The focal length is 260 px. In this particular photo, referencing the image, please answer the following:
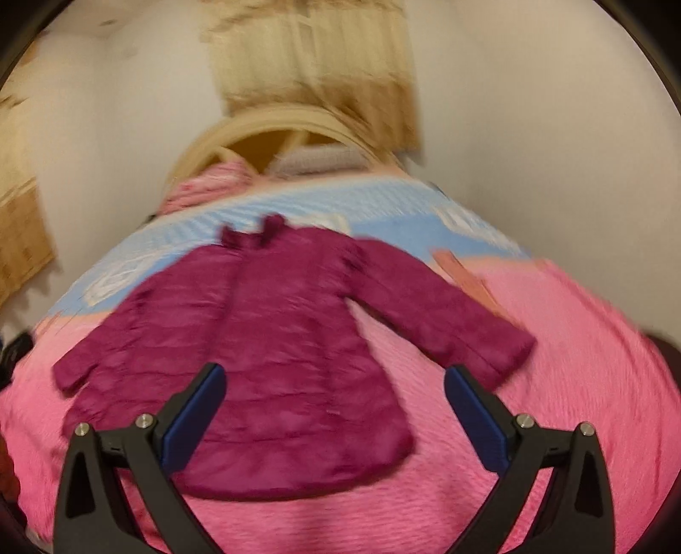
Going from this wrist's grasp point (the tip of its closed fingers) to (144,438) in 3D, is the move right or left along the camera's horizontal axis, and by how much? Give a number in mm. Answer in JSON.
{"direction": "left", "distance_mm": 60}

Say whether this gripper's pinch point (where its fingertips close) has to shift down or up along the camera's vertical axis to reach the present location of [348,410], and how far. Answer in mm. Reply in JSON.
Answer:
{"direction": "down", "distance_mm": 70}

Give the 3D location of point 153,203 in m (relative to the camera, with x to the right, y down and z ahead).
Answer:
(-1.521, -0.733, 1.718)

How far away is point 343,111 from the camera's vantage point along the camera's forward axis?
4.856ft

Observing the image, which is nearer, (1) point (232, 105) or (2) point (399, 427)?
(2) point (399, 427)

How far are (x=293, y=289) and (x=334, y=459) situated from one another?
0.868 feet

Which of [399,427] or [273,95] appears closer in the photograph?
[399,427]

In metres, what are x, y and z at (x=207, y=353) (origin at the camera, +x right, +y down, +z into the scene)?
(-0.161, 0.078, 0.295)

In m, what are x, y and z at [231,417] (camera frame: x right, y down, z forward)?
(-0.102, 0.123, 0.222)

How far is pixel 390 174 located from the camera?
1.260 meters

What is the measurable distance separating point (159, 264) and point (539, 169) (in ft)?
5.614

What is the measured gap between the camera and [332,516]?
15.4cm

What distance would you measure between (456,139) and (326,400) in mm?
2041

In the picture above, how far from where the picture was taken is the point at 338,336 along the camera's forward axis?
30.9cm

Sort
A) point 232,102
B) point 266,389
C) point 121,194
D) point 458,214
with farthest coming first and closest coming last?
point 121,194, point 232,102, point 458,214, point 266,389

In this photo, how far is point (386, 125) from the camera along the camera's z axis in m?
1.486

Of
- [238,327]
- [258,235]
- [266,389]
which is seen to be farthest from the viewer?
[258,235]

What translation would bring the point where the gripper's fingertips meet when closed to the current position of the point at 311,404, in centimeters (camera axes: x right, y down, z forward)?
(-2.3, 6.9, 10.1)

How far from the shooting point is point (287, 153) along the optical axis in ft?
5.254

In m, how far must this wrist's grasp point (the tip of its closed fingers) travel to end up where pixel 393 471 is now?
0.136

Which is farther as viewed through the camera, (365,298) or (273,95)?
(273,95)

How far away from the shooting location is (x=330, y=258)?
0.451 m

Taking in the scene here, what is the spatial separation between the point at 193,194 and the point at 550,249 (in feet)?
6.660

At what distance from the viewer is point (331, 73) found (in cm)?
131.6

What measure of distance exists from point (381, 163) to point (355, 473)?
178.5cm

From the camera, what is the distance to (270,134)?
1518mm

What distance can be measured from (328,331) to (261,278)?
0.188 meters
